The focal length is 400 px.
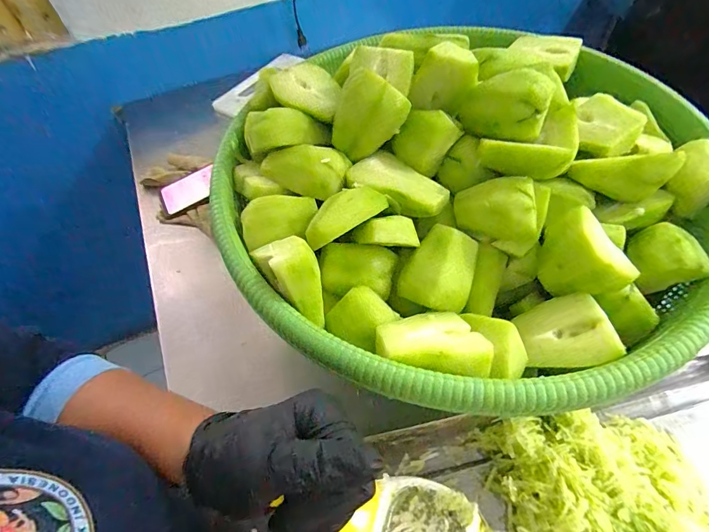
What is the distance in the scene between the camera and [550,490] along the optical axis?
38.4 cm

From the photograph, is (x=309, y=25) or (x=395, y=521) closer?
(x=395, y=521)

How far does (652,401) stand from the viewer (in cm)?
46.2

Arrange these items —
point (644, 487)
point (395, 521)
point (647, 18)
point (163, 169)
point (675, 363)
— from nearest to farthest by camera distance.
1. point (675, 363)
2. point (395, 521)
3. point (644, 487)
4. point (163, 169)
5. point (647, 18)

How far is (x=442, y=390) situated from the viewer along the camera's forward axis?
25.6 centimetres

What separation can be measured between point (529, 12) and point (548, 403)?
141.5 centimetres

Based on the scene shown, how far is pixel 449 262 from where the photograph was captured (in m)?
0.33

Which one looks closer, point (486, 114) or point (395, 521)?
point (395, 521)

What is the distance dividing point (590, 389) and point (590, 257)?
0.10 metres

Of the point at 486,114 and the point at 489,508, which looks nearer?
the point at 486,114

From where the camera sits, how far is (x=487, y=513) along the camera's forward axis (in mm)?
416

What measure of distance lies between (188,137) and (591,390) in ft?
3.47

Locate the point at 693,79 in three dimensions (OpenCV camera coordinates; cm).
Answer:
(83.8, -46.2, 96.2)

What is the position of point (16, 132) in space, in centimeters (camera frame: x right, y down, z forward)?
(-71.8, -28.5, 84.0)

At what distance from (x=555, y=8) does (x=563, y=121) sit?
48.15 inches

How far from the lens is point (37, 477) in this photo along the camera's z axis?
0.636ft

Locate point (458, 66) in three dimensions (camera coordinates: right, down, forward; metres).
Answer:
(0.096, -0.184, 0.358)

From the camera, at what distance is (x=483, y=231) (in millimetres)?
342

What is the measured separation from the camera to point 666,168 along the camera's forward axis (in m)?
0.33

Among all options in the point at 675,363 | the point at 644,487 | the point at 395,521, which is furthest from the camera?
the point at 644,487

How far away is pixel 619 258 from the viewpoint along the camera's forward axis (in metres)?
0.30

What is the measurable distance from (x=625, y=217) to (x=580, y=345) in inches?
5.59

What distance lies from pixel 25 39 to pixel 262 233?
2.817 feet
